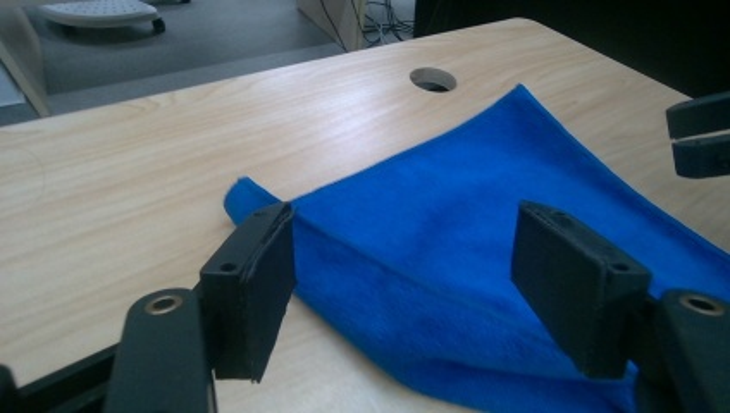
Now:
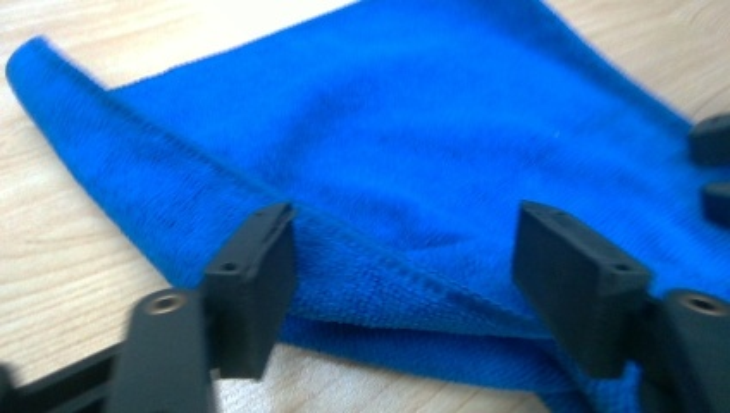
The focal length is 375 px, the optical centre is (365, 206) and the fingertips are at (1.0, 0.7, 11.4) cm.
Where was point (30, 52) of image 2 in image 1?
[238, 186]
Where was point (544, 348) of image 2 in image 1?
[605, 395]
